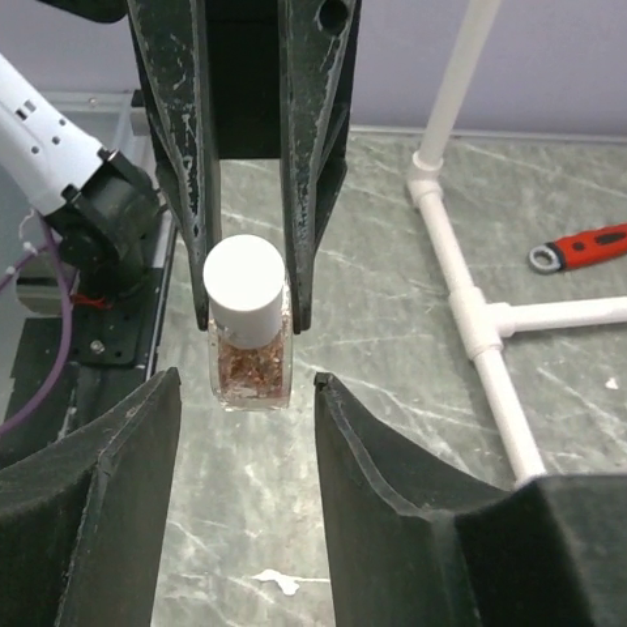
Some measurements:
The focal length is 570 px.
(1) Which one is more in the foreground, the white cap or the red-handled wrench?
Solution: white cap
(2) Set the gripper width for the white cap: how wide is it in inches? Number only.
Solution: 0.6
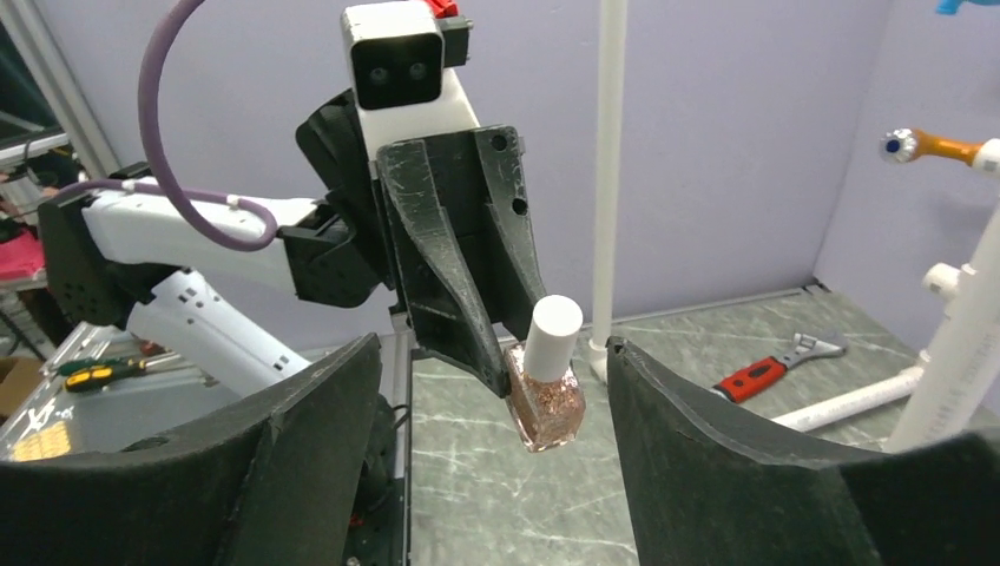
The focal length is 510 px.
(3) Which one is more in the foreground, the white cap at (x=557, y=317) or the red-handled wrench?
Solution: white cap
